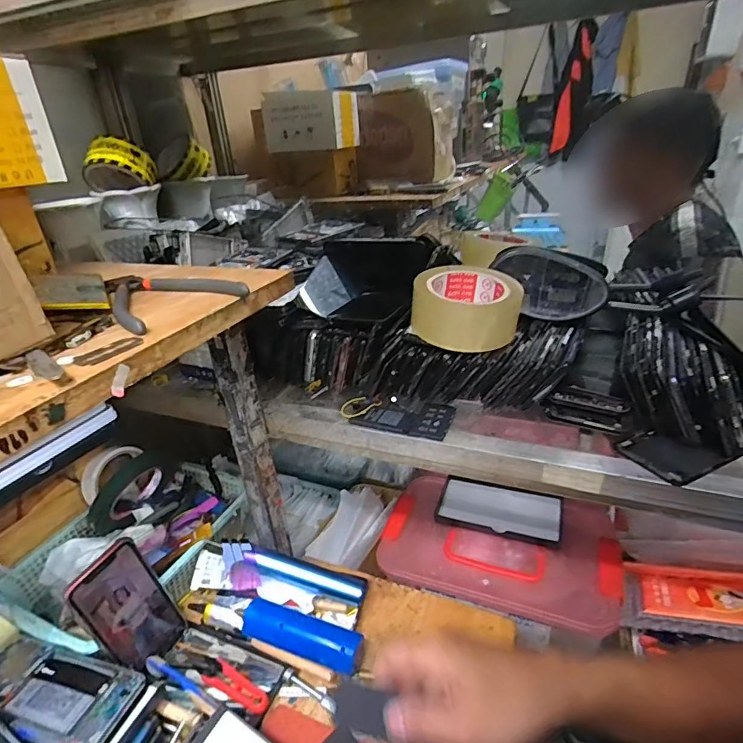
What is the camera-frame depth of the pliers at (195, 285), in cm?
38.1
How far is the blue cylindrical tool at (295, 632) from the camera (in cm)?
49.9
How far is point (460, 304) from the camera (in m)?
0.477
